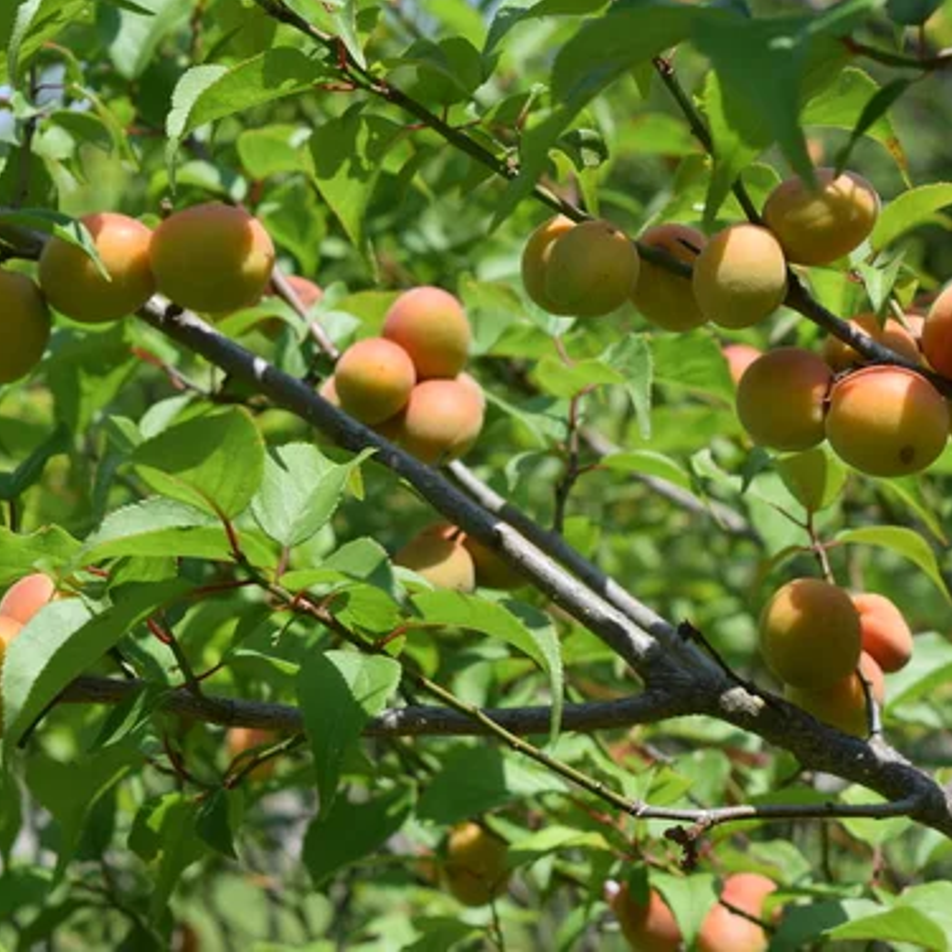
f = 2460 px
Input: camera to the green leaf near column 69, row 648 distance pls
Roughly is fine.
Output: 684 millimeters or so.
Input: Range to the cluster of apricot near column 712, row 260? Roughly is fine.
Output: It's roughly 728 millimeters from the lens.
Input: Could you work out the distance between the green leaf near column 69, row 648 and the cluster of apricot near column 712, row 260? Roughly is fine.
Output: Around 216 millimeters.
Input: Which one is less deep in the scene, point column 780, row 234 or point column 351, row 189?
Output: It looks like point column 780, row 234 is nearer.
Input: Let me know the depth of point column 219, row 800. Roughly is fine.
Output: 812 millimeters from the camera.
Input: Could you estimate how far point column 750, row 295 is from the camera? Roughly is fine.
Output: About 718 millimeters from the camera.
Input: What's the 3D distance point column 219, row 800 to point column 750, row 295? Roughly is fine.
Output: Around 253 millimeters.
Input: Estimate the distance that separates point column 351, row 189 and point column 780, row 234. Roughly is fine.
Output: Roughly 182 millimeters.
